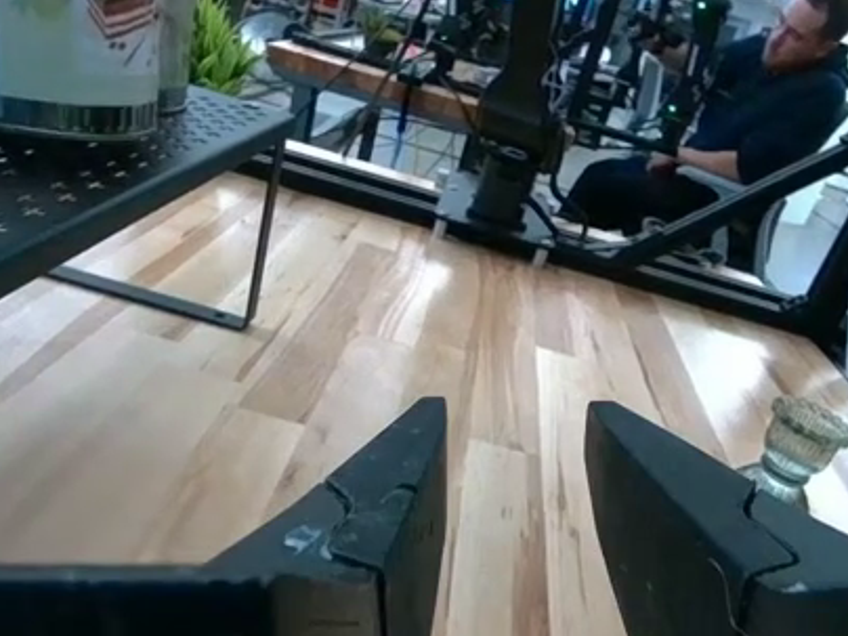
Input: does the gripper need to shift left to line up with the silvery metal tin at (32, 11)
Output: Yes
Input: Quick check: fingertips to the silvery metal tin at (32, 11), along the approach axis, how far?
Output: Approx. 15.7 centimeters
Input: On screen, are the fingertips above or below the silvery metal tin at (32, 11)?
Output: Below
